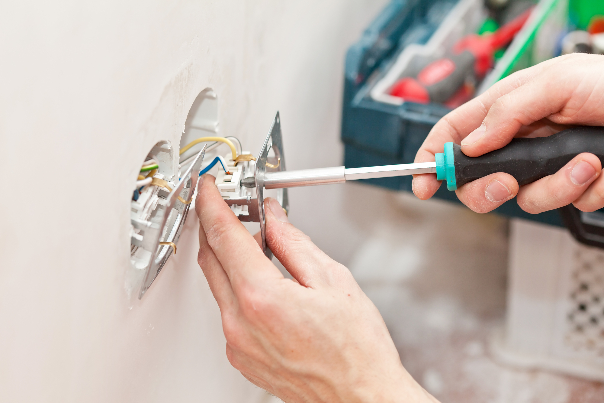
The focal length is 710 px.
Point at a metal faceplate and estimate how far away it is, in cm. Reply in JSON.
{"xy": [172, 221], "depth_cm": 36.5}
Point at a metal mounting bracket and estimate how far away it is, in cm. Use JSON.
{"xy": [261, 170], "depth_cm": 35.8}
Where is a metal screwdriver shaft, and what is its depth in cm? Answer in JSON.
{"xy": [339, 175], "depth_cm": 35.4}
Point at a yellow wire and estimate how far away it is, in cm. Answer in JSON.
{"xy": [211, 140], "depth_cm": 38.1}
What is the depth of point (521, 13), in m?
0.677
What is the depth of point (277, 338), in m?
0.329
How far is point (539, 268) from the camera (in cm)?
63.4
